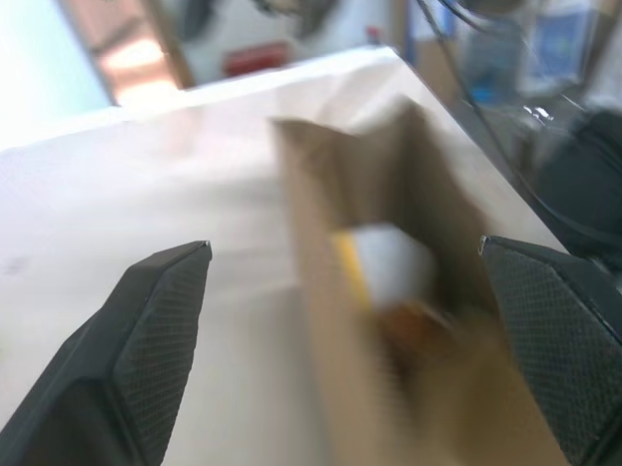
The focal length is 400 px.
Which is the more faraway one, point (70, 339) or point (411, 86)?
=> point (411, 86)
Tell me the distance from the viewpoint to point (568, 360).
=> 0.070 m
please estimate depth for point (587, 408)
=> 0.065 m
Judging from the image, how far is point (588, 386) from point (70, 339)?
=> 0.086 m
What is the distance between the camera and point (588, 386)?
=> 0.065 m
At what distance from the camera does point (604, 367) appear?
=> 0.062 m
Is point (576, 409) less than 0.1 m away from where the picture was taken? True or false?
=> true
